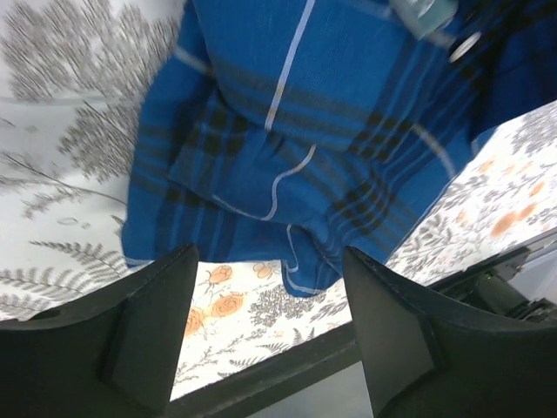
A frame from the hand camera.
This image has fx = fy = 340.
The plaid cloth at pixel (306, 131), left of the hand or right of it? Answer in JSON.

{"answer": "right"}

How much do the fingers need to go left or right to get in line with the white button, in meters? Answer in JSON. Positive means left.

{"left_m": -0.088}

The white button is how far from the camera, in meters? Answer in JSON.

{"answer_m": 0.152}

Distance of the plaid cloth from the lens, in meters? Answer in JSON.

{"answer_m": 0.141}

